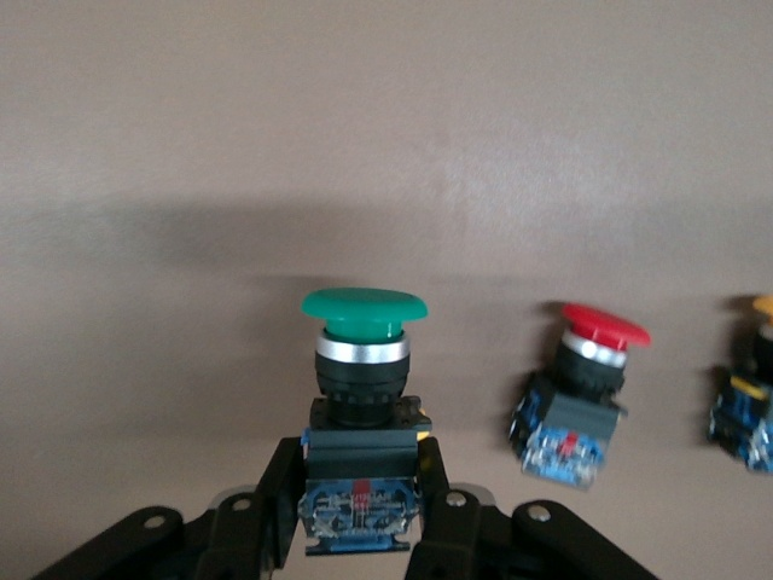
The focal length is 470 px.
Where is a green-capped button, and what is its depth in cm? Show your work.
Pixel: (360, 314)
Edges: (311, 315), (425, 315)
Span in the image = 425 - 311 = 114 px
Real span: about 3.5 cm
Depth = focal length * real span / span in the image = 470 * 3.5 / 114 = 14.4 cm
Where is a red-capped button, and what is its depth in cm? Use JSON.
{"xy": [610, 331], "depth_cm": 19.7}
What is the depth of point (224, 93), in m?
0.203
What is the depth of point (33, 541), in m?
0.235
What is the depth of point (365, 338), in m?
0.139
